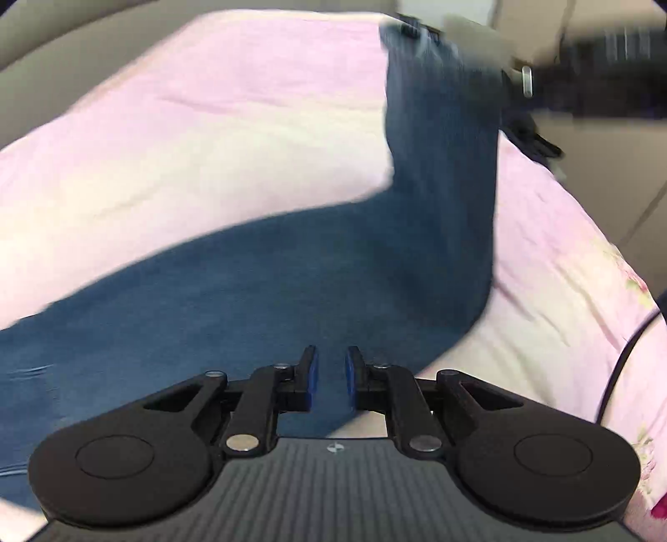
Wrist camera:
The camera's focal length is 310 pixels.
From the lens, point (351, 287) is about 29 centimeters away.
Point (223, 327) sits 26 centimeters from the camera.
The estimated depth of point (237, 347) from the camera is 25 centimeters.
